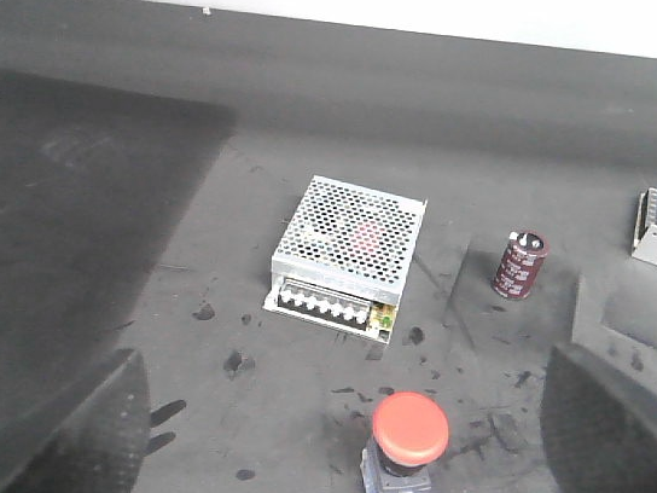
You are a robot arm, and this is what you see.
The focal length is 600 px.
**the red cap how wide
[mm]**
38

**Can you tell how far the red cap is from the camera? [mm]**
304

